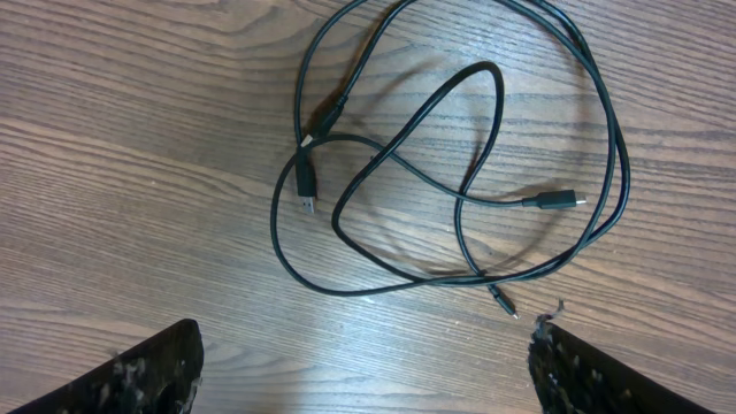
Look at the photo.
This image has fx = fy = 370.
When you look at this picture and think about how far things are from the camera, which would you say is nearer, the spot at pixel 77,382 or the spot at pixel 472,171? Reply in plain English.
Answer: I'd say the spot at pixel 77,382.
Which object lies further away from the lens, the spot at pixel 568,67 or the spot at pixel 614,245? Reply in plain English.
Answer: Looks like the spot at pixel 614,245.
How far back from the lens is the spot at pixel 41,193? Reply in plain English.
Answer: The camera is 11.5 in from the spot at pixel 41,193.
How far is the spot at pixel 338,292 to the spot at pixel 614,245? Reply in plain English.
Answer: approx 8.9 in
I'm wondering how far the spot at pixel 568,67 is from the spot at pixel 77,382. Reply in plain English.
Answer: 11.6 in or so.
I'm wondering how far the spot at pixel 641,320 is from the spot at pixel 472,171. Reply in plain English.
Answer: It comes to 8.1 in.
